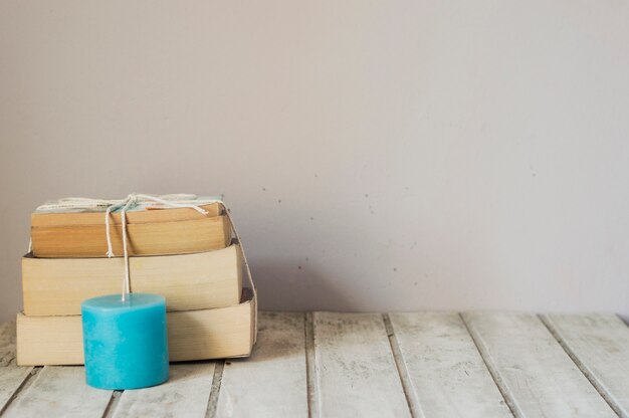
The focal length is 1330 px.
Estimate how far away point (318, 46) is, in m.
1.273
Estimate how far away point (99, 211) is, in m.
1.122
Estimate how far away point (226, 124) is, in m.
1.284
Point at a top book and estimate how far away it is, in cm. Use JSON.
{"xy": [140, 230], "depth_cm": 111.4}
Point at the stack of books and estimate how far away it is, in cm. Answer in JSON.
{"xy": [154, 268], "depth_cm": 111.5}
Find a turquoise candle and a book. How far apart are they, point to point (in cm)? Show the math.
Turquoise candle: pixel (125, 341), depth ≈ 105.5 cm
Book: pixel (180, 335), depth ≈ 112.3 cm
Difference in the image plane ≈ 3.7 cm
Depth difference = 112.3 − 105.5 = 6.8 cm
Total distance = √(difference in the image plane² + depth difference²) = √(3.7² + 6.8²) = 7.7 cm
